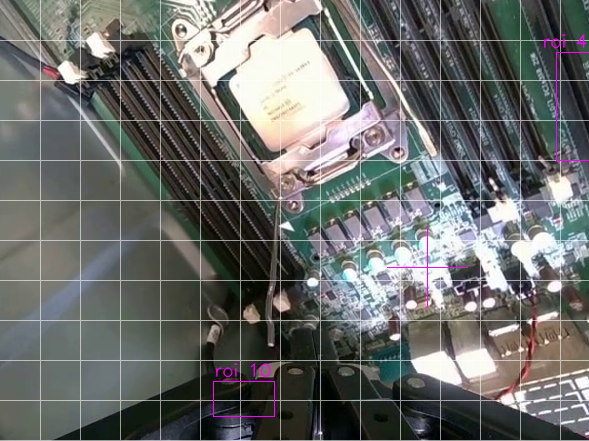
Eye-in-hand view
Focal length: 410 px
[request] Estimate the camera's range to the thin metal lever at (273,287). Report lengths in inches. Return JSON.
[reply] {"answer_in": 8.5}
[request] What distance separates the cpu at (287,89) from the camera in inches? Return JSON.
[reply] {"answer_in": 6.9}
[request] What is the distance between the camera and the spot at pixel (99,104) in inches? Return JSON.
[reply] {"answer_in": 7.8}
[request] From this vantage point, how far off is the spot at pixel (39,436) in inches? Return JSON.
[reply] {"answer_in": 4.9}
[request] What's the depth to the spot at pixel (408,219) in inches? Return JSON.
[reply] {"answer_in": 7.8}
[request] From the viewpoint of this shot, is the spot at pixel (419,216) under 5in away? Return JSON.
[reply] {"answer": false}
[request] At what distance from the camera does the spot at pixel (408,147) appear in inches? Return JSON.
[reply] {"answer_in": 7.3}
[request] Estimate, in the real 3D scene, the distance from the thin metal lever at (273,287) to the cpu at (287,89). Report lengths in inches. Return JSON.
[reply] {"answer_in": 4.0}
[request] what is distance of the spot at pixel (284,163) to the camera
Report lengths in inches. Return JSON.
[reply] {"answer_in": 7.5}
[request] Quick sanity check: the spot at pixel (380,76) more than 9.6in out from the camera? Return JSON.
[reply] {"answer": false}
